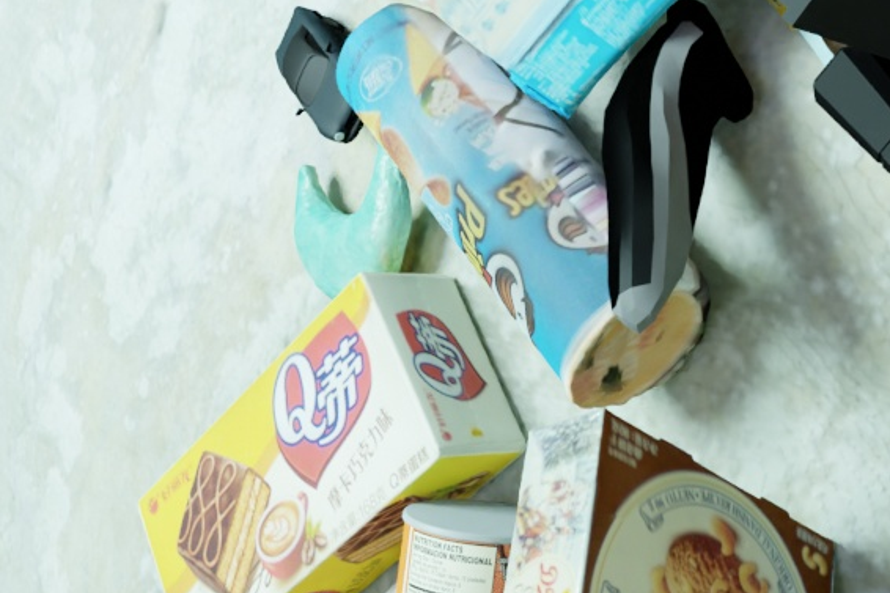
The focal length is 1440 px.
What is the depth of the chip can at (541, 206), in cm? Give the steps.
Opposite edges: (378, 11), (659, 382)
Actual size across the line of sight ≈ 22.1 cm
Size in pixels = √((659 − 378)² + (382 − 11)²) = 465 px
Depth = focal length × actual size ÷ size in pixels = 1440 × 22.1 ÷ 465 = 68.4 cm
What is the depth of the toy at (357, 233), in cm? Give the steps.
Opposite edges: (380, 148), (332, 298)
Actual size across the line of sight ≈ 8.5 cm
Size in pixels = √((380 − 332)² + (298 − 148)²) = 157 px
Depth = focal length × actual size ÷ size in pixels = 1440 × 8.5 ÷ 157 = 78.0 cm
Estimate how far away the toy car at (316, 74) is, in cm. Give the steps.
Opposite edges: (306, 8), (325, 137)
Actual size across the line of sight ≈ 7.3 cm
Size in pixels = √((325 − 306)² + (137 − 8)²) = 130 px
Depth = focal length × actual size ÷ size in pixels = 1440 × 7.3 ÷ 130 = 80.9 cm
